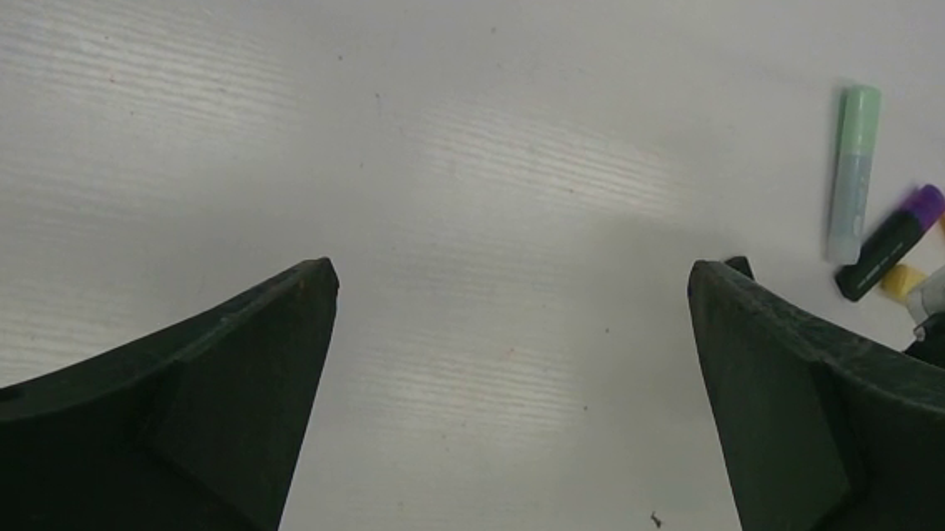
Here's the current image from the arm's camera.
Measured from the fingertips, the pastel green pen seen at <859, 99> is 354mm away.
